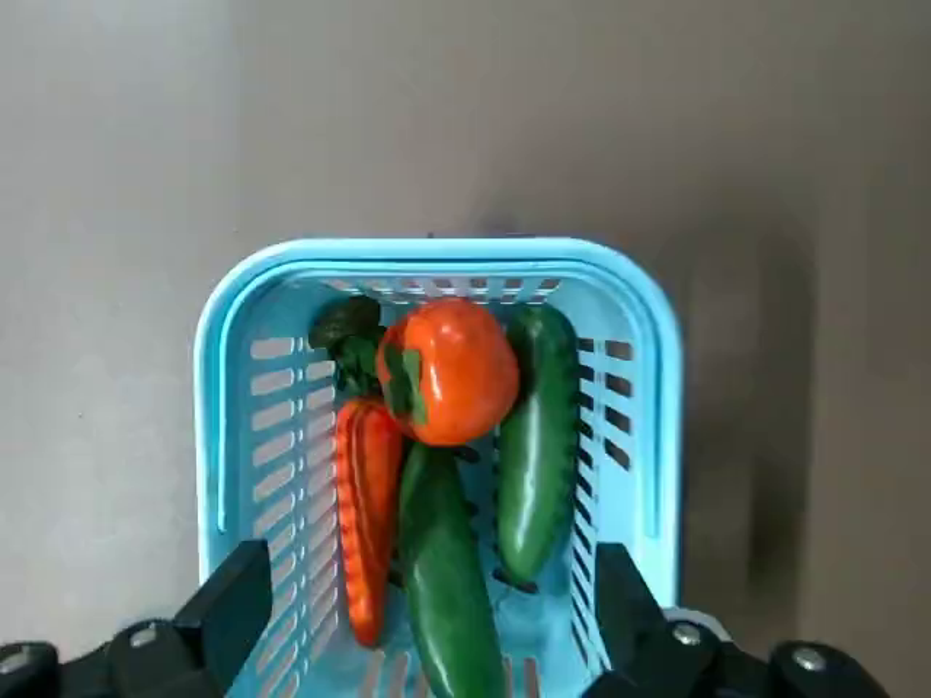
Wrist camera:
- Would a person facing the camera need to reach to their right to get the basket at column 226, row 400?
A. yes B. no
- A
- After turning this image 90 degrees to the right, is the basket at column 226, row 400 in the top or bottom half?
A. top B. bottom
- A
